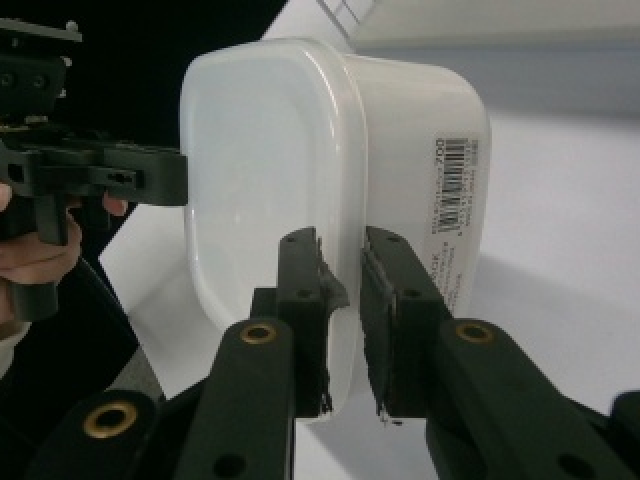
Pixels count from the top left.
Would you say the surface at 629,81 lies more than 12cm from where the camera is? yes
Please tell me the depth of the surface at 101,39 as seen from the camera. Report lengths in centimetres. Maybe 94.2cm.
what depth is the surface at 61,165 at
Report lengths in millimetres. Around 193mm.
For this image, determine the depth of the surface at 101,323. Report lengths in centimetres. About 126.1cm from the camera.
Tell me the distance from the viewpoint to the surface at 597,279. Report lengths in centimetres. It's 17.8cm away.
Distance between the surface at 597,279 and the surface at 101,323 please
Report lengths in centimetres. Roughly 134.3cm.
